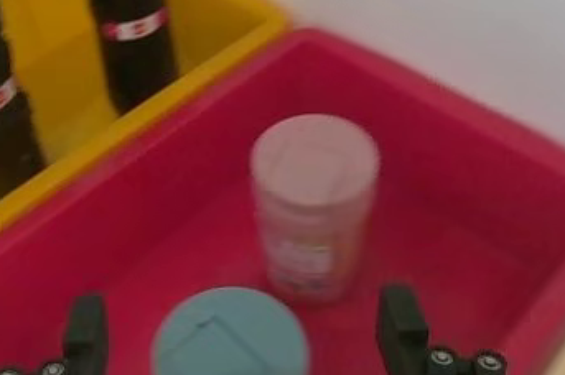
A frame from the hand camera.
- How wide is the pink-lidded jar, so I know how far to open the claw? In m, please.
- about 0.05 metres
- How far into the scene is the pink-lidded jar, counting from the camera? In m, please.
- about 0.26 metres
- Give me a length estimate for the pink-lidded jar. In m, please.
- about 0.09 metres
